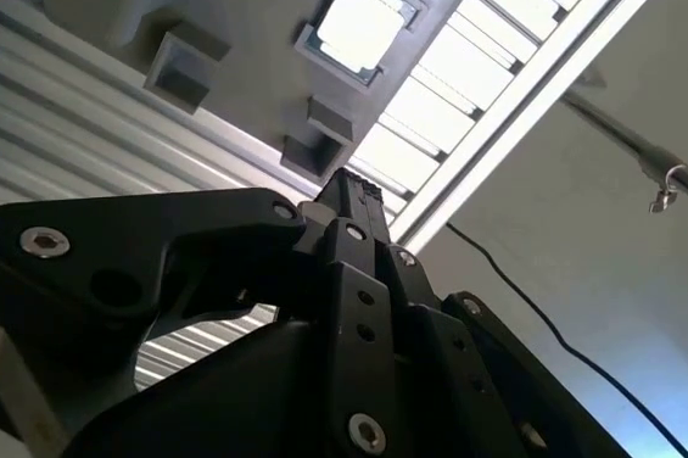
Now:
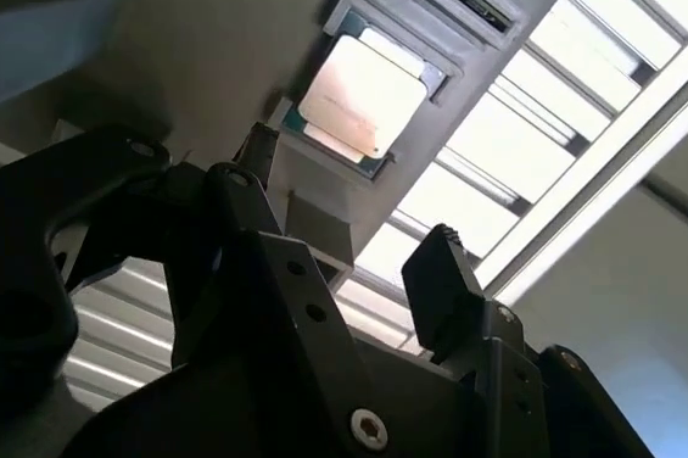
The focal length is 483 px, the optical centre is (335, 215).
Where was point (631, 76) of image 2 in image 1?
[553, 17]
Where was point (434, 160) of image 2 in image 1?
[410, 74]
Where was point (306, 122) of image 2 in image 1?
[322, 42]
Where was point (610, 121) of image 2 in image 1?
[537, 47]
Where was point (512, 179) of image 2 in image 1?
[468, 91]
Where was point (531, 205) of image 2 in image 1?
[483, 112]
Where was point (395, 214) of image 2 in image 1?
[383, 116]
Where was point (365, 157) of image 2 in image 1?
[362, 68]
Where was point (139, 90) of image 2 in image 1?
[209, 19]
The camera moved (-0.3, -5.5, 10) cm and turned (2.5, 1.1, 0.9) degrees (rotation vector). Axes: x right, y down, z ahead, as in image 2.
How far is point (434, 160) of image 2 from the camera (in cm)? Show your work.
Match in image 1: (410, 74)
Lens distortion: small
Without the rotation = (410, 74) rotated by (-2.5, -1.1, -0.9) degrees = (398, 96)
Disparity in y = 96 - 160 = -64 px
Pixels from centre = 96 - 215 = -119 px
Depth = (focal length * move down - pixels from centre * move ahead) / disparity = (483 * (-5.5) - (-119) * 10) / (-64) = (-2656.5 - (-1190)) / (-64) = -1466.5 / (-64) = 22.9 cm
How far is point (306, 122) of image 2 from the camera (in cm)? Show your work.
Match in image 1: (322, 42)
Lens distortion: small
Without the rotation = (322, 42) rotated by (-2.5, -1.1, -0.9) degrees = (310, 66)
Disparity in y = 66 - 122 = -56 px
Pixels from centre = 66 - 215 = -149 px
Depth = (focal length * move down - pixels from centre * move ahead) / disparity = (483 * (-5.5) - (-149) * 10) / (-56) = (-2656.5 - (-1490)) / (-56) = -1166.5 / (-56) = 20.8 cm
